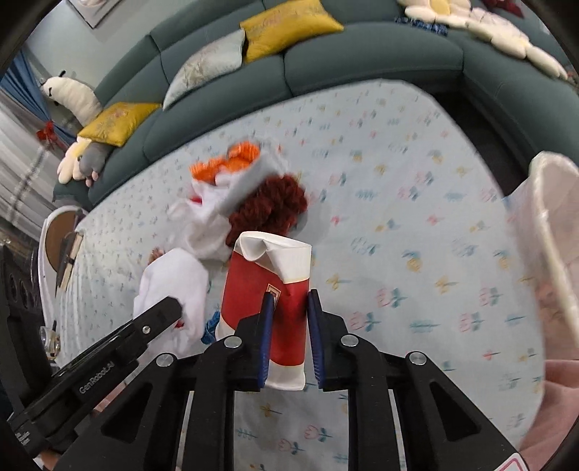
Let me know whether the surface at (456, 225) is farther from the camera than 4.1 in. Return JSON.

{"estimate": true}

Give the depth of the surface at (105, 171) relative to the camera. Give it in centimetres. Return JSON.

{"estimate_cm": 88.6}

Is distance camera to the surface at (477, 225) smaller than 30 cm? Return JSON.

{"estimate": true}

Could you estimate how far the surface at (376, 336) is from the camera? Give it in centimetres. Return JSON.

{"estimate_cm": 16.1}

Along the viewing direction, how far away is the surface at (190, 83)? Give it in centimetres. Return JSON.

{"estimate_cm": 70.4}

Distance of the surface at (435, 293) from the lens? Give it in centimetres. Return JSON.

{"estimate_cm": 15.6}

